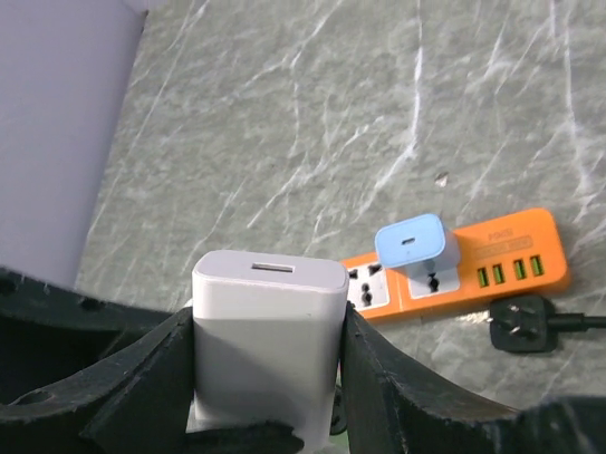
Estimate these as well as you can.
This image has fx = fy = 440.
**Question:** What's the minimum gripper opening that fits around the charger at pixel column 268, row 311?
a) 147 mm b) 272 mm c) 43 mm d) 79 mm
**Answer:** c

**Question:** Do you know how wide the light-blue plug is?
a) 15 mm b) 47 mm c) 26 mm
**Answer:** b

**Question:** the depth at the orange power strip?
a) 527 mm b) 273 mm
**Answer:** b

